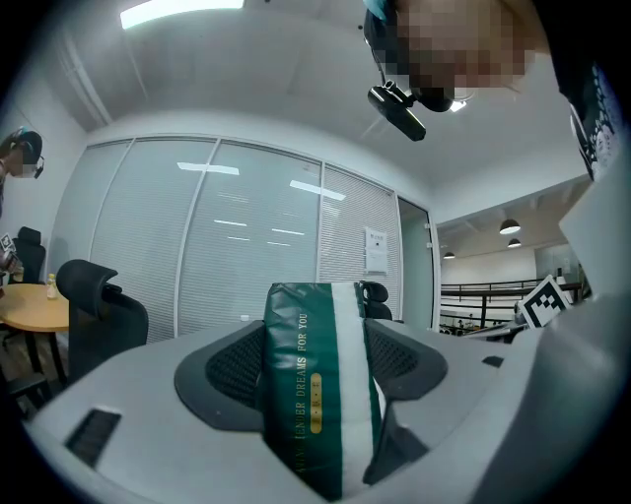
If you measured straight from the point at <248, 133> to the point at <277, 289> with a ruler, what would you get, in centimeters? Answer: ~184.6 centimeters
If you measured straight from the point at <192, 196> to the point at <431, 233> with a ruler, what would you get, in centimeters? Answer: ~313.5 centimeters
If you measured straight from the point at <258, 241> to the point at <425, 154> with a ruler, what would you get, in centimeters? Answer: ~347.2 centimeters
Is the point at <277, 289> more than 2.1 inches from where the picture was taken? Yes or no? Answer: yes
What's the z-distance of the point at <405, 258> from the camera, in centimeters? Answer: ~220.7 centimeters
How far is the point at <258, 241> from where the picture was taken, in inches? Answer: ~44.4 inches
